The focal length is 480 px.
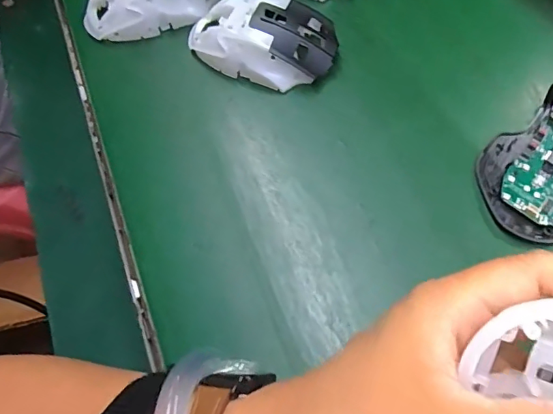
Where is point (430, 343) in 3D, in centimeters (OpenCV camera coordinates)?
(5.1, 4.4, 15.9)

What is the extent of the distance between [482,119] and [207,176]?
0.200 metres

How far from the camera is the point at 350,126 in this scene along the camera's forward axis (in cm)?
33.2

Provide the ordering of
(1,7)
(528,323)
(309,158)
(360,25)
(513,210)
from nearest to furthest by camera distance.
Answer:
(528,323) → (513,210) → (309,158) → (360,25) → (1,7)

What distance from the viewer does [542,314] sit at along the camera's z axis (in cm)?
15.5

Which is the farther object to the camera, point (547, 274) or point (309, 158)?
point (309, 158)

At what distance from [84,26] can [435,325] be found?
35.0 cm

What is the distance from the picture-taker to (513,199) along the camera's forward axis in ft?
0.934

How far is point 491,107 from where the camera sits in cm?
33.4

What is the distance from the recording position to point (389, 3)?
14.47 inches

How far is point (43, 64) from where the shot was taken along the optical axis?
1.174 feet

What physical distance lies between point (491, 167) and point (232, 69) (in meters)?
0.192

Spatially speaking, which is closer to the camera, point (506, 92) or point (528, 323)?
point (528, 323)

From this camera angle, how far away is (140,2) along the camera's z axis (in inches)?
14.06

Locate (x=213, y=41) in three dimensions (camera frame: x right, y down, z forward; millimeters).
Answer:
(-46, -122, 343)

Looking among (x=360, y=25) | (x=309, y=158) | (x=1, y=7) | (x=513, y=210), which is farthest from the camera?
(x=1, y=7)

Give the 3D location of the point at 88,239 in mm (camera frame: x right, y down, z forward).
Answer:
(-117, 19, 314)

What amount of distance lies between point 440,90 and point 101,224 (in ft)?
0.832

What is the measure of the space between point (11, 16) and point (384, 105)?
1.034 feet

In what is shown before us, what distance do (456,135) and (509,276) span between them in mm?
187

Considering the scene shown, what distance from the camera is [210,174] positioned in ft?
1.066

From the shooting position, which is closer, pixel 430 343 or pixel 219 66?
pixel 430 343

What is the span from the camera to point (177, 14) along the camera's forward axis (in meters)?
0.369
